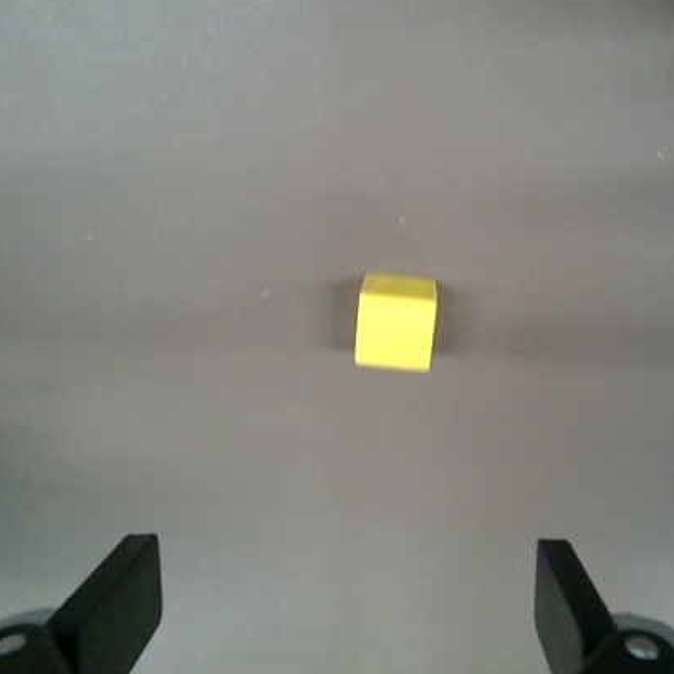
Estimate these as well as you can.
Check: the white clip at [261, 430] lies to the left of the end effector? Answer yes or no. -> can't see any white clip
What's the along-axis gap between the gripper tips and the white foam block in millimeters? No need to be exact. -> not in frame
